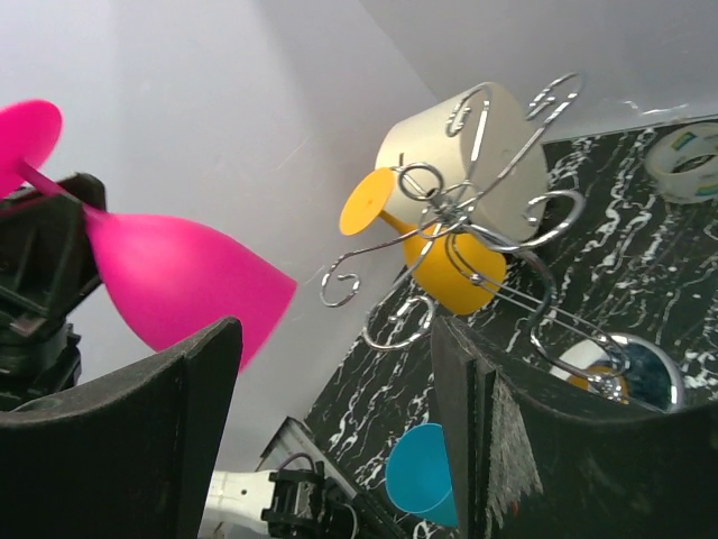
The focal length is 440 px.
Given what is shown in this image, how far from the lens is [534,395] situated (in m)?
0.08

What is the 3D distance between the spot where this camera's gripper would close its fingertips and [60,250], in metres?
0.19

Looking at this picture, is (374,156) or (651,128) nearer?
(651,128)

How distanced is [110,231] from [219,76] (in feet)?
2.01

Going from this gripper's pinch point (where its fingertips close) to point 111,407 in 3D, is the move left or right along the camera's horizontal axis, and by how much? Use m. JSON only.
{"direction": "left", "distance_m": 0.032}

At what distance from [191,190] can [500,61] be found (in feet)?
1.95

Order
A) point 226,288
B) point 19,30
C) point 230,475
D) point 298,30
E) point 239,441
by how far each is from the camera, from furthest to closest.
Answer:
point 239,441, point 298,30, point 19,30, point 230,475, point 226,288

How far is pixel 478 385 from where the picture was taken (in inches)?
3.80

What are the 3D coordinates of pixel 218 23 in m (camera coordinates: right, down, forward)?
(-0.238, -0.420, 0.734)

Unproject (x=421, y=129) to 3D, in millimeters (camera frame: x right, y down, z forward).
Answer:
(91, -213, 651)

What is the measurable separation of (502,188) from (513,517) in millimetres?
610

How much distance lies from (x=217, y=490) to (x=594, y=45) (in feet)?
2.71

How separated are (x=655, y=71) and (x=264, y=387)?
2.751ft

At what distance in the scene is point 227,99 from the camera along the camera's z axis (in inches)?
29.85

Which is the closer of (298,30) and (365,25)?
(298,30)

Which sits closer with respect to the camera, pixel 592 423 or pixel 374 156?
pixel 592 423

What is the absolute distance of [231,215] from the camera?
0.79 metres

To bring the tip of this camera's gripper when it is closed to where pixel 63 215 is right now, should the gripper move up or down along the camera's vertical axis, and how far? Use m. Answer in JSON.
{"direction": "up", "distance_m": 0.048}

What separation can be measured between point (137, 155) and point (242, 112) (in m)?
0.19

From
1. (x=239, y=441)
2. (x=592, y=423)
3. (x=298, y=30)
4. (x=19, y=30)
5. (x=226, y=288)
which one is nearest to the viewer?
(x=592, y=423)

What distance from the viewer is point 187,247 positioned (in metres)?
0.23

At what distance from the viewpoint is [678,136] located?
57.8 cm

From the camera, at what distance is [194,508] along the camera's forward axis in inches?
4.06

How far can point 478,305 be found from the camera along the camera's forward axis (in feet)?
1.56

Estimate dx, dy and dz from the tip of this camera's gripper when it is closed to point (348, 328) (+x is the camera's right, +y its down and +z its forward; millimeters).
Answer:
(-16, 98, 777)

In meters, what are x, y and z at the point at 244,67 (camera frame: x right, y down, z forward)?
(-0.202, -0.358, 0.764)

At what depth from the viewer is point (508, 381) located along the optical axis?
87 mm
